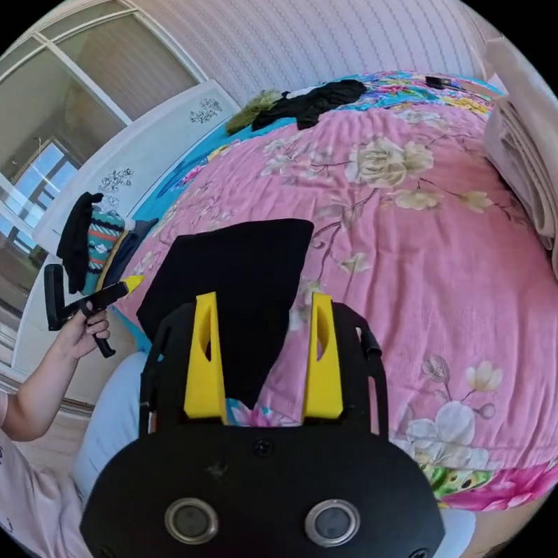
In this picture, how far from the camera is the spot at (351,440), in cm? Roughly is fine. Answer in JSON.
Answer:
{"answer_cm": 4}
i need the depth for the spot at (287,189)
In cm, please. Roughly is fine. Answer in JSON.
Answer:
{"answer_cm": 33}
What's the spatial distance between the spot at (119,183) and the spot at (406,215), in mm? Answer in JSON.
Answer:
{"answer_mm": 1183}
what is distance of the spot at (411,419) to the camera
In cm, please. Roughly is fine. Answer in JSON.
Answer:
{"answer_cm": 10}
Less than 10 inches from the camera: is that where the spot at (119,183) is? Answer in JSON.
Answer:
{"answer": false}
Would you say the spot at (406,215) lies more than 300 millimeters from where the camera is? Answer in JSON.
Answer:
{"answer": false}
